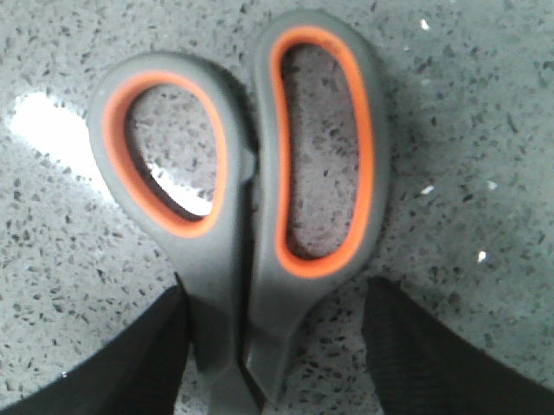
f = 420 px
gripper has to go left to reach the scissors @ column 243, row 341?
Yep

